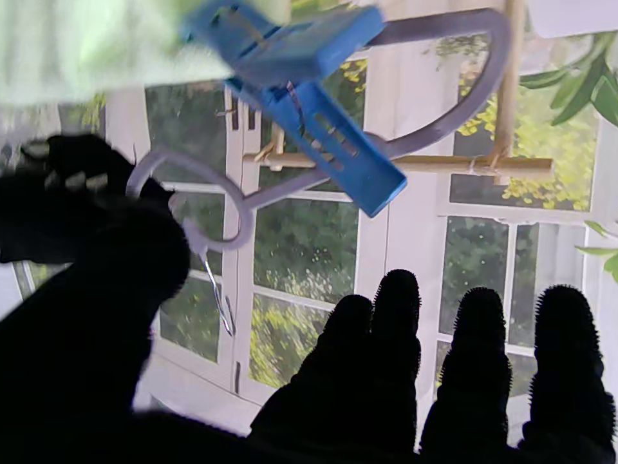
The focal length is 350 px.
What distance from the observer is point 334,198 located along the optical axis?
0.561 m

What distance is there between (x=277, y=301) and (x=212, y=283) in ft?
0.491

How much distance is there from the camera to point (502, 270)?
44.6cm

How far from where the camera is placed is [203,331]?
73.5 centimetres

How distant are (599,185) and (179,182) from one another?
0.700m

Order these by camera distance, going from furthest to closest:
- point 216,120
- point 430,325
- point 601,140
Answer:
point 216,120 > point 430,325 > point 601,140

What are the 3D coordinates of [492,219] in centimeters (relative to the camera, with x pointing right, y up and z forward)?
(24.3, 1.7, 44.5)

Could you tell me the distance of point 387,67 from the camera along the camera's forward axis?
49.0 centimetres

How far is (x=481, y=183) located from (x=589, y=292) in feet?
0.638

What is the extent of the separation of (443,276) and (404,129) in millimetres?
213

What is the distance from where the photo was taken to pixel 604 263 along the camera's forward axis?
40.4 centimetres

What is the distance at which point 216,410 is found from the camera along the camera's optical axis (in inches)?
29.12

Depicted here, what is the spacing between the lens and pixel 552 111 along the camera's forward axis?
0.407 meters

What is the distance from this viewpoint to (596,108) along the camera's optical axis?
0.386 m

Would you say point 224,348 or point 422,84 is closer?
point 422,84

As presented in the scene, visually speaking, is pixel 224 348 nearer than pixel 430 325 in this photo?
No

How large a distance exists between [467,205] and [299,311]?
330 mm

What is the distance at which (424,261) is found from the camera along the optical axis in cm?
48.6

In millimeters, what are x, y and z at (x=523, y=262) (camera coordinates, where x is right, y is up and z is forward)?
(282, -40, 437)

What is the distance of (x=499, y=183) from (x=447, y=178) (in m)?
0.066

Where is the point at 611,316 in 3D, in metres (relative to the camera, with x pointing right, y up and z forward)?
(0.380, -0.106, 0.405)

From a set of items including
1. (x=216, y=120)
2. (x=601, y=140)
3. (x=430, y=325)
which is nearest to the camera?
(x=601, y=140)
